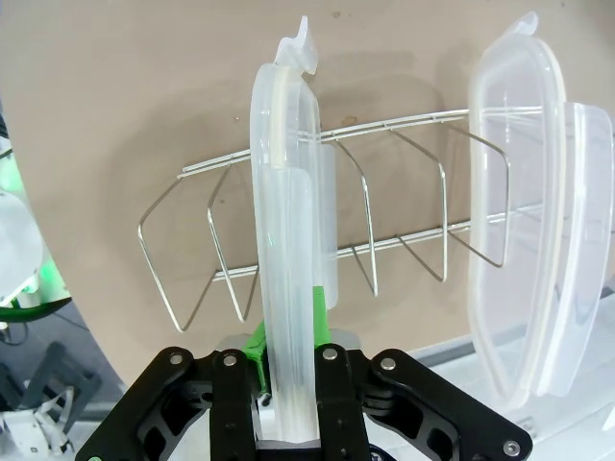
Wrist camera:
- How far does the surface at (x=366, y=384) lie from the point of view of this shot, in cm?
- Roughly 9.8 cm.
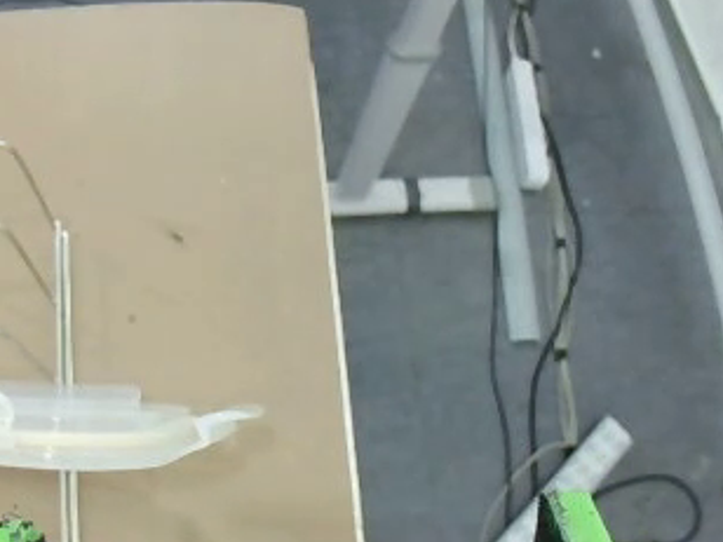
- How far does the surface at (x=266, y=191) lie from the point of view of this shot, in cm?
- Roughly 43.9 cm.
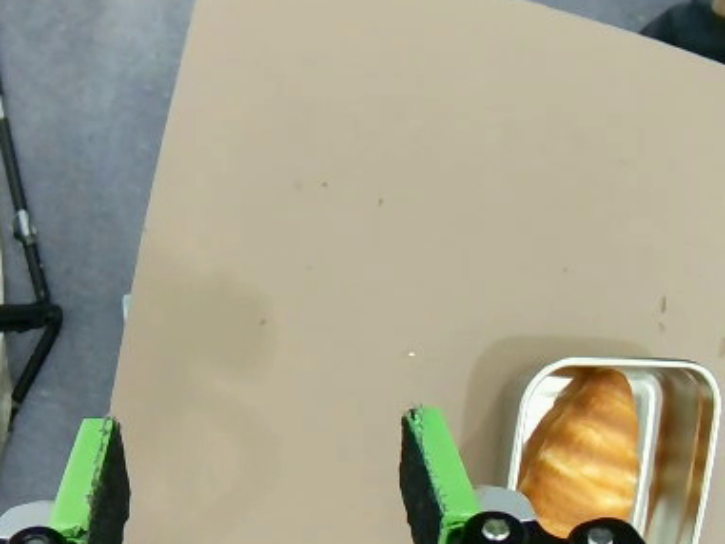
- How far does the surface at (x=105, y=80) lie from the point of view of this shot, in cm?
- Roughly 152.7 cm.
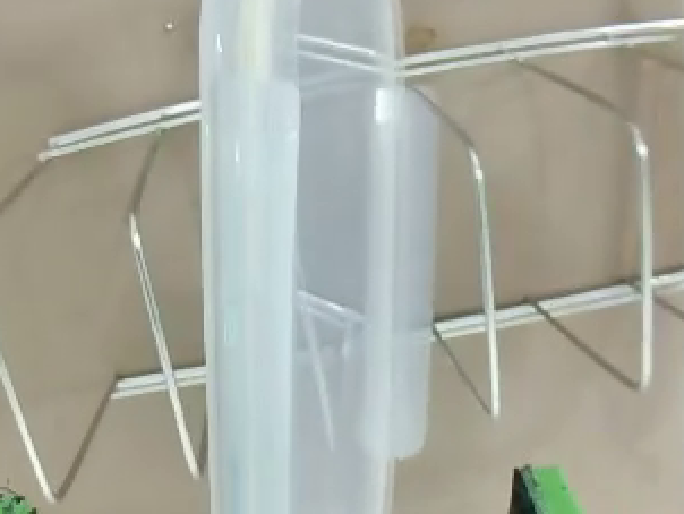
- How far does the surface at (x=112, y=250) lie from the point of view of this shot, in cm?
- Roughly 27.5 cm.
